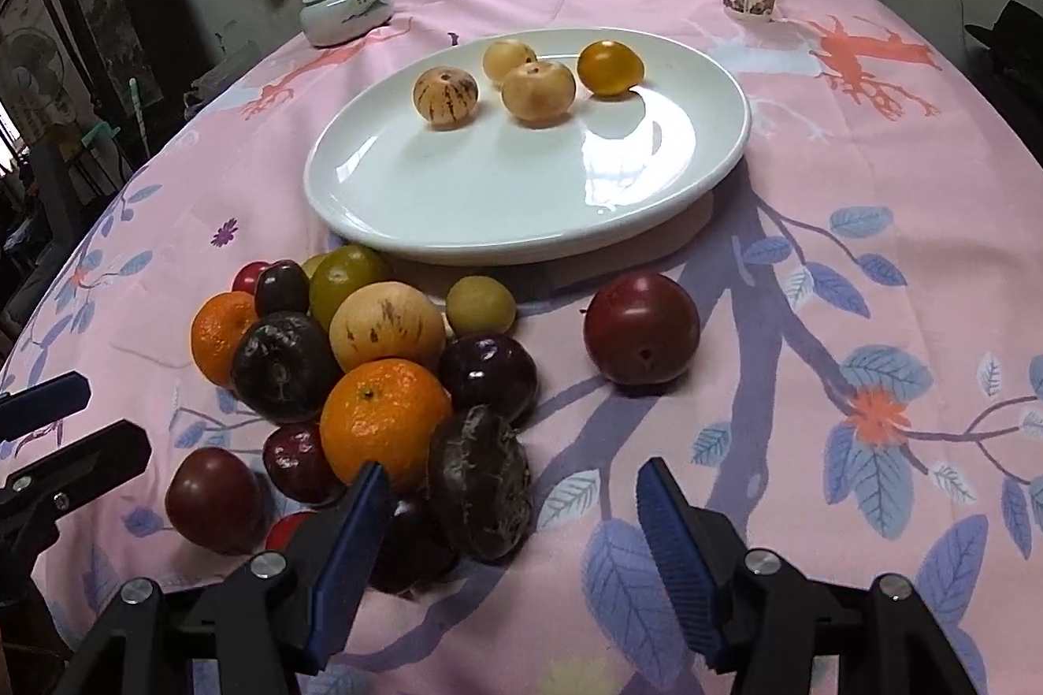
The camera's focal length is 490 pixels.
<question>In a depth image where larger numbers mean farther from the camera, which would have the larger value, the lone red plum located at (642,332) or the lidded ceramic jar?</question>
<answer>the lidded ceramic jar</answer>
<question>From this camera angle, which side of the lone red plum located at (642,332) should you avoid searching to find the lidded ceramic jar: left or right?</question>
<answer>right</answer>
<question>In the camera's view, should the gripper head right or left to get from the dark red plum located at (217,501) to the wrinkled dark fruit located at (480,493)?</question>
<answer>right</answer>
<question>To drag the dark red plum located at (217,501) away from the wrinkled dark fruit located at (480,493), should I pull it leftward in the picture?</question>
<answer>yes</answer>
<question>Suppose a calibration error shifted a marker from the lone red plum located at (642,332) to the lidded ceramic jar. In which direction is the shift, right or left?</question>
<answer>left</answer>
